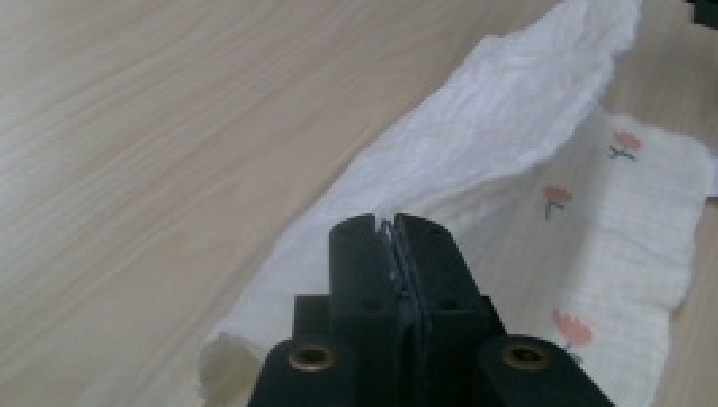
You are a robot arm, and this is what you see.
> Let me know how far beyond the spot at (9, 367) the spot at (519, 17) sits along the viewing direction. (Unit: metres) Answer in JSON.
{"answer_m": 0.244}
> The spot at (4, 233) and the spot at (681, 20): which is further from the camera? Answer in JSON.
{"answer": "spot at (681, 20)"}
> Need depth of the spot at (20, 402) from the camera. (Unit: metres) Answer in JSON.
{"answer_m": 0.189}
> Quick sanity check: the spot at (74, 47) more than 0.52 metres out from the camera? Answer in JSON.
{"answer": false}
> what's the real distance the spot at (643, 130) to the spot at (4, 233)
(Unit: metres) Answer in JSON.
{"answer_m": 0.343}
